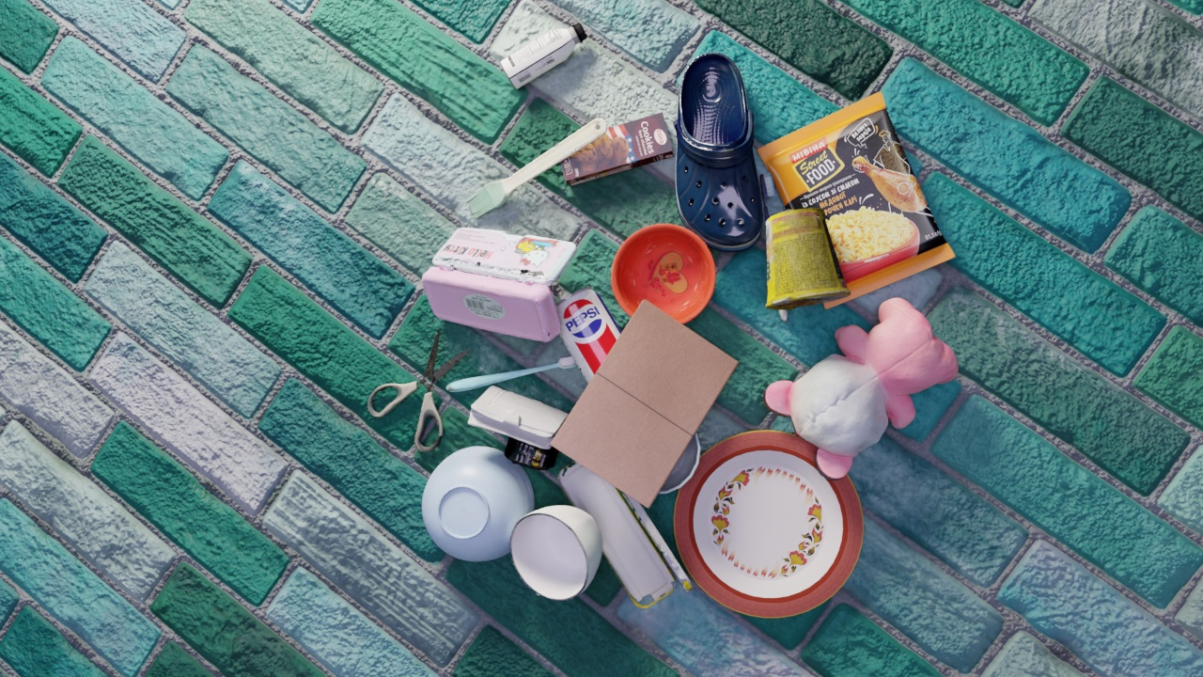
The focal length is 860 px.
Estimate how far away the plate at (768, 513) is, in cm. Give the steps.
Edge pixels: (673, 524), (863, 524)
Actual size across the line of sight ≈ 23.5 cm
Apparent size = 863 - 673 = 190 px
Distance from the camera = focal length * actual size / apparent size = 860 * 23.5 / 190 = 106.4 cm
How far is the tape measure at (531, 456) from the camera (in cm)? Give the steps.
Edge pixels: (504, 449), (556, 461)
Actual size across the line of sight ≈ 6.8 cm
Apparent size = sqrt((556 - 504)^2 + (461 - 449)^2) = 53 px
Distance from the camera = focal length * actual size / apparent size = 860 * 6.8 / 53 = 110.3 cm
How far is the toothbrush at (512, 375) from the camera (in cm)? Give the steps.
Edge pixels: (445, 389), (575, 360)
Actual size across the line of sight ≈ 17.4 cm
Apparent size = sqrt((575 - 445)^2 + (389 - 360)^2) = 133 px
Distance from the camera = focal length * actual size / apparent size = 860 * 17.4 / 133 = 112.5 cm
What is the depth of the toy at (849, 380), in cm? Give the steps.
Edge pixels: (798, 436), (931, 327)
Actual size across the line of sight ≈ 20.4 cm
Apparent size = sqrt((931 - 798)^2 + (436 - 327)^2) = 172 px
Distance from the camera = focal length * actual size / apparent size = 860 * 20.4 / 172 = 102.0 cm
